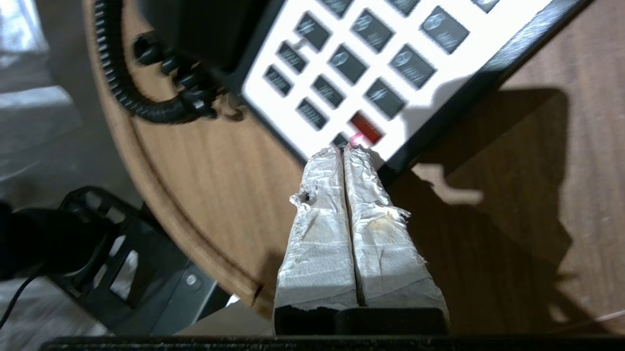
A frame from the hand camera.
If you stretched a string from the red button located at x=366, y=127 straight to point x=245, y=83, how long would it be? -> I get 64 millimeters.
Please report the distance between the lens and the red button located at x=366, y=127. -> Approximately 128 millimeters.
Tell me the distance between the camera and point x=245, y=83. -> About 151 millimeters.
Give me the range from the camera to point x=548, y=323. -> Roughly 147 millimeters from the viewpoint.
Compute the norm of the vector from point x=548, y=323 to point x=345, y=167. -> It comes to 128 millimeters.
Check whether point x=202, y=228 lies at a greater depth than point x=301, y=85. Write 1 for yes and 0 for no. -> 1
